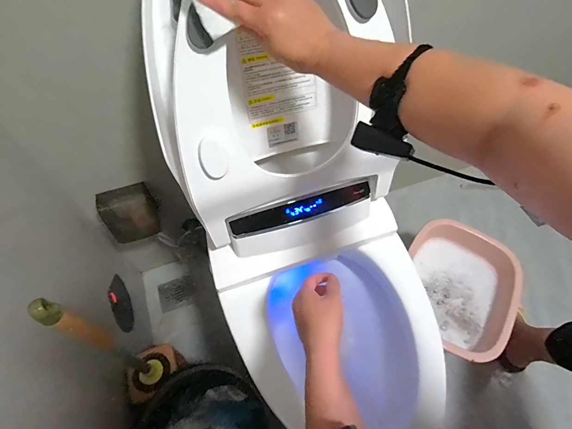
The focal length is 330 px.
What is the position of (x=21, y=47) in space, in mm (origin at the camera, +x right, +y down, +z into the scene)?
(-396, -249, 491)

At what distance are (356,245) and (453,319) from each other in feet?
1.27

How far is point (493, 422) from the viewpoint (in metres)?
0.92

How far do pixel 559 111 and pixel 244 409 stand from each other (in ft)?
2.60

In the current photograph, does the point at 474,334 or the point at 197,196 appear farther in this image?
the point at 474,334

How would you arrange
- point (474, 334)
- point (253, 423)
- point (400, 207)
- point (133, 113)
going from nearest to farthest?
point (133, 113) → point (253, 423) → point (474, 334) → point (400, 207)

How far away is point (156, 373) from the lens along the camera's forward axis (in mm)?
694

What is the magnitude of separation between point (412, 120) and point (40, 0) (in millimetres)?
565

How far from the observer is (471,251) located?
919 millimetres

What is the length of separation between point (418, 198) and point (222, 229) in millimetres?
763

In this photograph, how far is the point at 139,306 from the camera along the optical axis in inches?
38.61

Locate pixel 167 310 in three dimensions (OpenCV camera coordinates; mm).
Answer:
(-374, 303, 1036)

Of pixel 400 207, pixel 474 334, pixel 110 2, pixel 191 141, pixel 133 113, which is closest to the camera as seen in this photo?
pixel 191 141

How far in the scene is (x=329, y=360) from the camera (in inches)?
16.01

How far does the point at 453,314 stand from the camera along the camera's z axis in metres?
0.88

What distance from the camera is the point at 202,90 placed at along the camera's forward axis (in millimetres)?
454

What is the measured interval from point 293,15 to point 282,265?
461 mm

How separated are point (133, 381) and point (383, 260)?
0.58 meters

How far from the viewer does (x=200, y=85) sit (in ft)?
1.48

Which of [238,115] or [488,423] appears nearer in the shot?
[238,115]

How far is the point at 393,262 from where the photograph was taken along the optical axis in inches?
27.28

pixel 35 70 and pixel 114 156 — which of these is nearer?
pixel 35 70

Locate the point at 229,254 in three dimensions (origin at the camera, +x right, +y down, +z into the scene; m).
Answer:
(-0.112, 0.079, 0.654)
